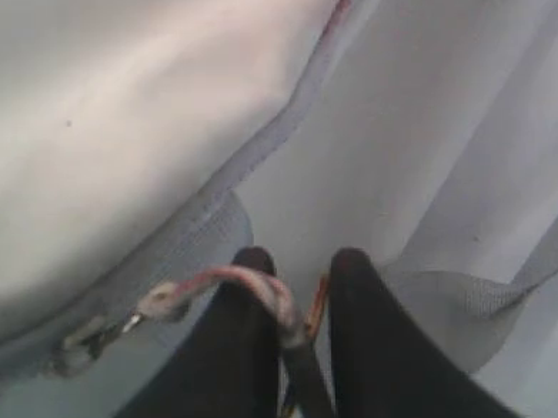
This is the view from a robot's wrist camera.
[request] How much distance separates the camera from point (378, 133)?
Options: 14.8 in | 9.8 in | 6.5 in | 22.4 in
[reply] 9.8 in
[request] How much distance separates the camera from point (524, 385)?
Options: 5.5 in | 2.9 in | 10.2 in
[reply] 10.2 in
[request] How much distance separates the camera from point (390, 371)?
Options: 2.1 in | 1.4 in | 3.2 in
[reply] 3.2 in
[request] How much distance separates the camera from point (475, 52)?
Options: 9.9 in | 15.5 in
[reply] 9.9 in
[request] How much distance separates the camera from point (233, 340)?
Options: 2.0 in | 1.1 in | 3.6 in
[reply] 3.6 in
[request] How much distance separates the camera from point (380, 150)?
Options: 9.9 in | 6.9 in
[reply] 9.9 in
